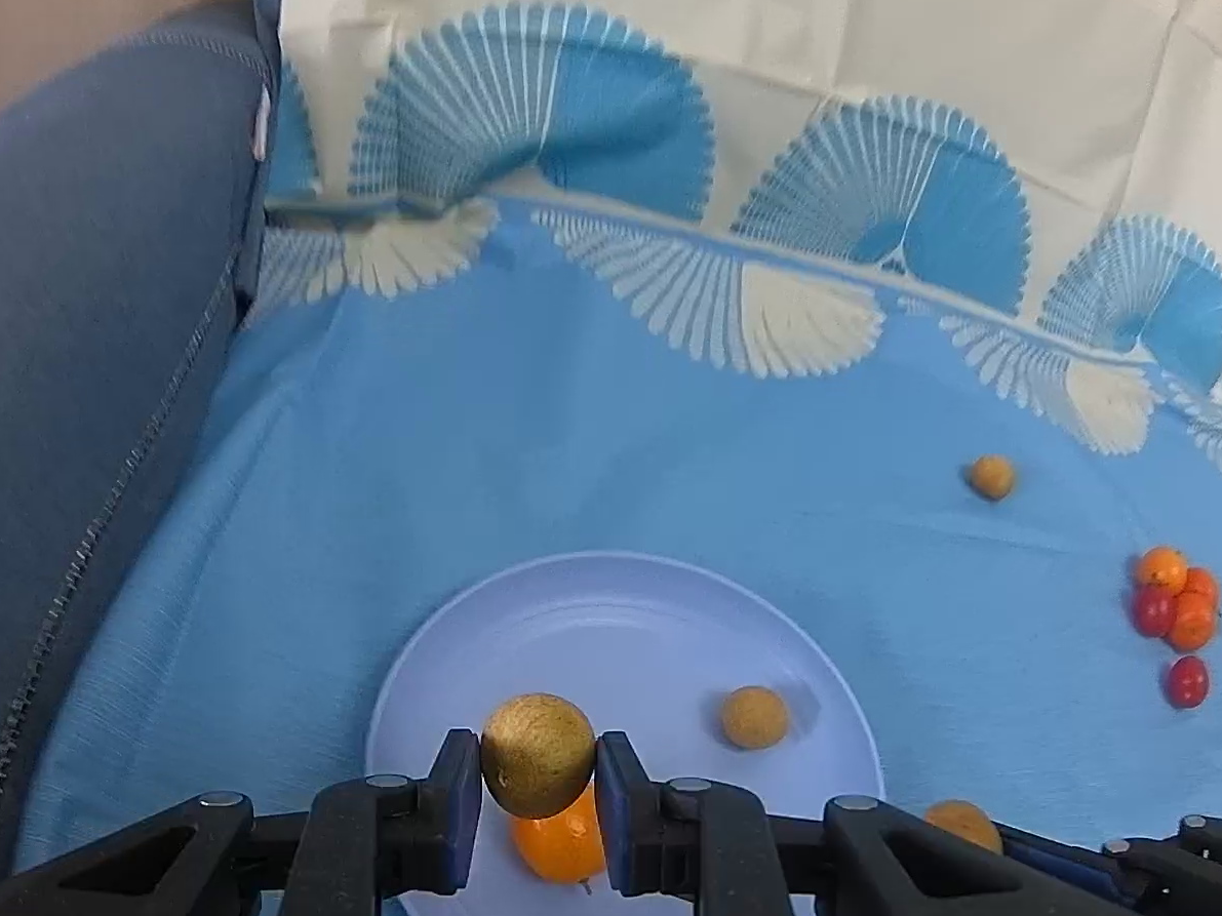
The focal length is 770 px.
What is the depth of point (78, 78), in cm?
33.7
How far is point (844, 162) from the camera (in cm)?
47.3
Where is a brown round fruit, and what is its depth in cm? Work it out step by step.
Pixel: (538, 738)
Opposite edges: (538, 693), (538, 818)
Size in the image = 818 - 693 = 125 px
Actual size: about 2.4 cm
Depth = focal length * actual size / size in the image = 770 * 2.4 / 125 = 14.8 cm
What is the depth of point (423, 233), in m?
0.48
